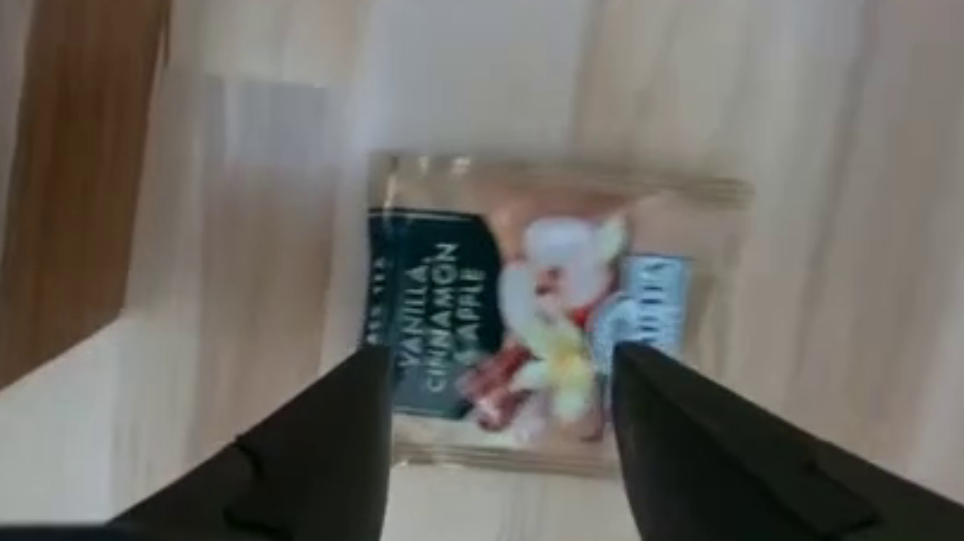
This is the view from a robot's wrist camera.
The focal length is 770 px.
* **the wooden tray located at x=67, y=98 sideways correction:** Left 71 mm.
* **the wooden tray located at x=67, y=98 vert. offset from the tool axis, wrist cam:** Up 36 mm.
* **the tea sachet located at x=540, y=300 separation from fingertips:** 53 mm.
* **TCP to the wooden tray located at x=67, y=98 along tool axis:** 31 mm.
